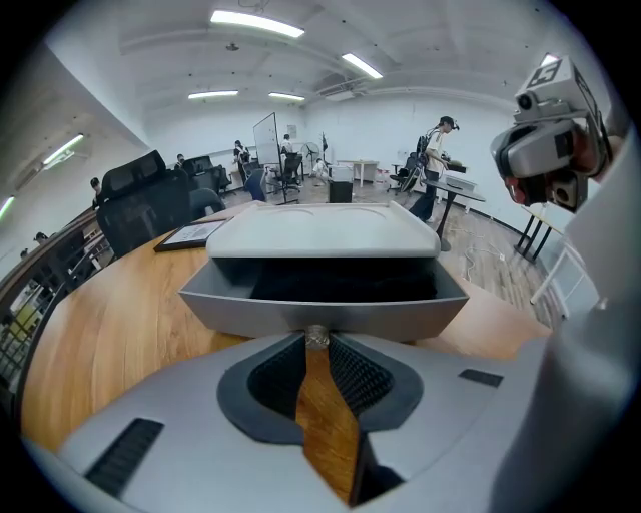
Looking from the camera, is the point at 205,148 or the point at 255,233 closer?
the point at 255,233

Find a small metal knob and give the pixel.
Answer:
(316, 337)

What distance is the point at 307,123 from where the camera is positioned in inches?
182.33

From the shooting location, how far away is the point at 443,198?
3.081 meters

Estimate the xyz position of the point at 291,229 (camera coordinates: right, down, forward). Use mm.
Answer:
(-29, -29, 164)

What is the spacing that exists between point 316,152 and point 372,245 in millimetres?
6149

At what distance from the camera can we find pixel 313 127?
459.1cm

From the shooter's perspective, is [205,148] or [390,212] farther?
[205,148]

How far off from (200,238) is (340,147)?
556.8 centimetres

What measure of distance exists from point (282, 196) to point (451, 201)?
3.336 metres

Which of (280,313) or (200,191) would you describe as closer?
(280,313)

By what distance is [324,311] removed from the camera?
3.80 inches

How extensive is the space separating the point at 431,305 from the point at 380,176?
4567 mm

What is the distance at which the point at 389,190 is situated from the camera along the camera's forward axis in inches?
146.25

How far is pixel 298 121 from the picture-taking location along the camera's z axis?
454.0 centimetres

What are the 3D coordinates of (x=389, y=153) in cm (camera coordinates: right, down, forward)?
(199.0, -288.0, 353.3)

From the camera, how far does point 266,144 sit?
2.375 metres

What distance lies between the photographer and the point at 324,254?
129 millimetres
